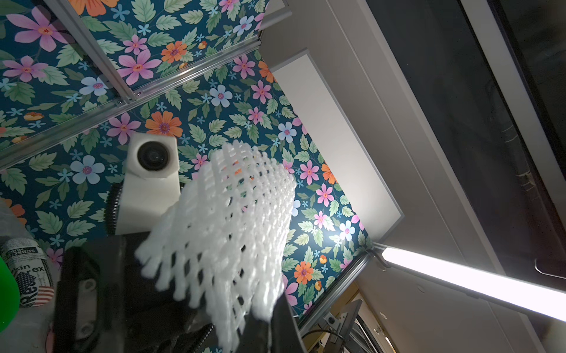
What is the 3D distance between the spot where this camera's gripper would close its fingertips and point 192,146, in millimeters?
716

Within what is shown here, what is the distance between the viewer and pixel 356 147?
0.999 meters

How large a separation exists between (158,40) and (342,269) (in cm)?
104.0

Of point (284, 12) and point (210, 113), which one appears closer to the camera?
point (210, 113)

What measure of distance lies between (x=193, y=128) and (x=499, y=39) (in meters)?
1.541

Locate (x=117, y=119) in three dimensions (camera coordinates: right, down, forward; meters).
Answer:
(-0.519, -0.184, 0.659)

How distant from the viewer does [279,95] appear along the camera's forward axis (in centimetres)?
84.6

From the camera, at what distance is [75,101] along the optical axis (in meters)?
0.553

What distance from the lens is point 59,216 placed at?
0.604m

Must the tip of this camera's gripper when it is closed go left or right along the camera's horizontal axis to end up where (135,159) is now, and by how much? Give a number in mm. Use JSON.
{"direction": "left", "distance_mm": 105}

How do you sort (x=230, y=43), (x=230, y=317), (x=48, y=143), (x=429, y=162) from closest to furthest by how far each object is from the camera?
(x=230, y=317) → (x=48, y=143) → (x=230, y=43) → (x=429, y=162)

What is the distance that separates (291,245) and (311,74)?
29.64 inches

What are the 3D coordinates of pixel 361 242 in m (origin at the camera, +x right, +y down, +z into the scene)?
(0.421, 0.292, 0.947)

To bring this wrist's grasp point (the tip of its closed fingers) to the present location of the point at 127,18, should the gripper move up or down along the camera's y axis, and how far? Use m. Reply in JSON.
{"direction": "up", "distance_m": 0.381}

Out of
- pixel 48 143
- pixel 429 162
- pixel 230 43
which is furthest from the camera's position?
pixel 429 162

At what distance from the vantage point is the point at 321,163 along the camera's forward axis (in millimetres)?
894

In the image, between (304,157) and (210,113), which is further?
(304,157)

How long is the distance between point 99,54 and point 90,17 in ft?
0.214

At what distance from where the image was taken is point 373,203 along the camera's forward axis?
1002mm

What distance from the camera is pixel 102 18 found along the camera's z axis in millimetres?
405

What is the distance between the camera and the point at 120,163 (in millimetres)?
658

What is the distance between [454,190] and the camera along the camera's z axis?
164.9 cm

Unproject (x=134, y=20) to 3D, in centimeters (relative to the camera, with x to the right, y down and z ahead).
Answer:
(-31.3, -33.6, 44.7)

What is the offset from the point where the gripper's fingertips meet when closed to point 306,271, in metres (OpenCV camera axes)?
(0.139, 0.325, 0.746)

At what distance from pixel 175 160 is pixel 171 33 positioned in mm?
553

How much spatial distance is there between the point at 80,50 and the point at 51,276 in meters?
0.504

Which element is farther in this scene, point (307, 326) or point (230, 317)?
point (307, 326)
